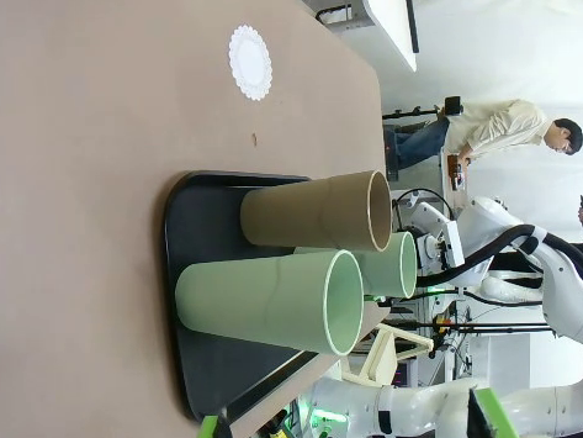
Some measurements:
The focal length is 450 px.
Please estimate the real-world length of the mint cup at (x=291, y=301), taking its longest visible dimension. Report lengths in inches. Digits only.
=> 6.5
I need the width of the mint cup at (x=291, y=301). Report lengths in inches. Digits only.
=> 2.6
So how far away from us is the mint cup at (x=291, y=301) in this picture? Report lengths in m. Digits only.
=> 0.320
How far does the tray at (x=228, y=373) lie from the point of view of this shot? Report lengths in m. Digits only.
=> 0.466
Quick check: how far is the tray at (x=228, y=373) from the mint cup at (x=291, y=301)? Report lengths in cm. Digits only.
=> 20.0
